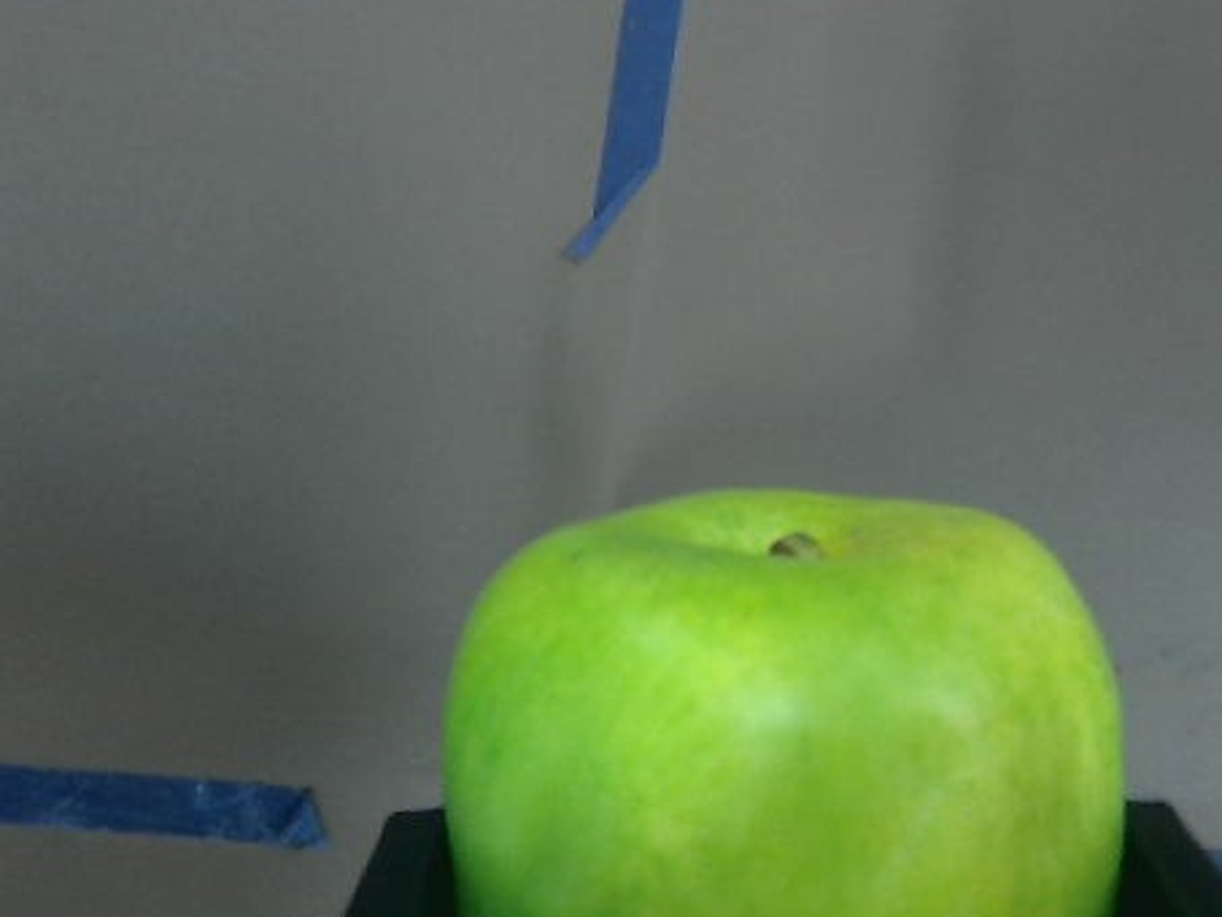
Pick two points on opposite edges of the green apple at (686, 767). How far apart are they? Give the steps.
Real span ≈ 8.4 cm
Opposite edges: (443, 767), (1123, 767)
Apparent span = 1123 - 443 = 680 px
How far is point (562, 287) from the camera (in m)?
0.21
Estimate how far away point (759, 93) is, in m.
0.22
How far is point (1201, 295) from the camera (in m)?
0.23
